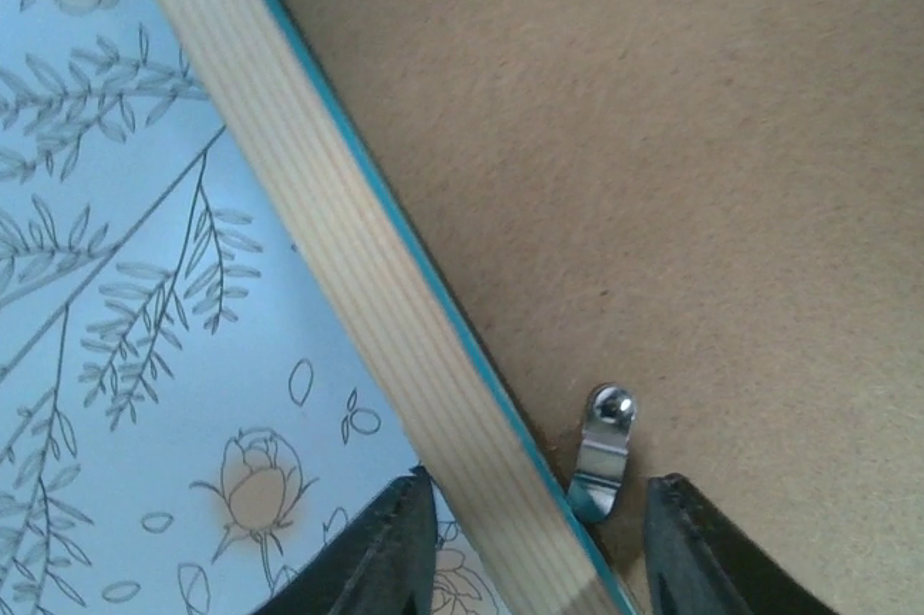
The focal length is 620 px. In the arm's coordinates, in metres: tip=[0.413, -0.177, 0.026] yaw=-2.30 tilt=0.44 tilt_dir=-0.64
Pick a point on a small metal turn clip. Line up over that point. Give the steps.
Small metal turn clip: pixel (604, 450)
Where the gripper would land: (539, 507)
Gap right in the image ≈ 0.011 m
Gap up in the image ≈ 0.006 m
Image right, in the arm's axes = (cos(yaw), sin(yaw)) = (cos(-2.30), sin(-2.30)) = (-0.666, -0.746)
Image up, in the arm's axes = (-sin(yaw), cos(yaw)) = (0.746, -0.666)
Move = gap right × image right + gap up × image up = 0.011 × (-0.666, -0.746) + 0.006 × (0.746, -0.666) = (-0.003, -0.012) m
Goal = tip + move = (0.413, -0.177) + (-0.003, -0.012) = (0.410, -0.189) m
Distance to move = √((-0.003)² + (-0.012)²) = 0.012 m
Lined up before the move (within 0.02 m)? 0.012 < 0.02, so yes
